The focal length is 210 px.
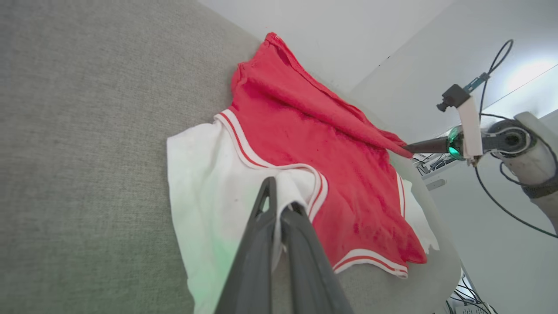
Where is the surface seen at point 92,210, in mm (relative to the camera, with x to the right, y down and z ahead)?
(-99, 33, 114)

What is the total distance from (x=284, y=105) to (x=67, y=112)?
0.648 ft

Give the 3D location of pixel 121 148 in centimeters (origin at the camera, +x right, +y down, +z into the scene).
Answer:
(-9.8, -0.1, 13.7)

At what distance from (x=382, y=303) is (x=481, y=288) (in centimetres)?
117.2

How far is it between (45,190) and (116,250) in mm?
47

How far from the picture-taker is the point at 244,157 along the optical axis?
17.5 cm

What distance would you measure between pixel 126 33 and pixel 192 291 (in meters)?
0.21

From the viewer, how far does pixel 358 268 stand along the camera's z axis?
229 millimetres

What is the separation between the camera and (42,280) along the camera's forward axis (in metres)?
0.09

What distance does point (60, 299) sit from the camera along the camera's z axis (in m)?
0.09

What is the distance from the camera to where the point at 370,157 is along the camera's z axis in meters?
0.35

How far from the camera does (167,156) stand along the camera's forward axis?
0.495 feet

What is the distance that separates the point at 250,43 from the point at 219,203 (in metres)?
0.25

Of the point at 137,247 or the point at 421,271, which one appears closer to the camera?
the point at 137,247

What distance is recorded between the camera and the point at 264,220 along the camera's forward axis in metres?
0.08

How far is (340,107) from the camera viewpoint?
0.37m

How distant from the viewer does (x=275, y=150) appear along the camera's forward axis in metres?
0.21

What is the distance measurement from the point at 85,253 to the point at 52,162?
52 millimetres

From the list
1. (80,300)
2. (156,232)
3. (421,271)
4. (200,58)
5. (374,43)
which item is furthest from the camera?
(374,43)

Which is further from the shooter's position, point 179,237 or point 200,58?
point 200,58

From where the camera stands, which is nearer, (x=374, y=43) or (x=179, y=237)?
(x=179, y=237)

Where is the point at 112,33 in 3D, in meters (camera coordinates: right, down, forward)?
(-0.136, -0.097, 0.176)

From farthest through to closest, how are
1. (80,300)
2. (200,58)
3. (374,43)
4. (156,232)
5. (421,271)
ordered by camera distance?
(374,43)
(421,271)
(200,58)
(156,232)
(80,300)
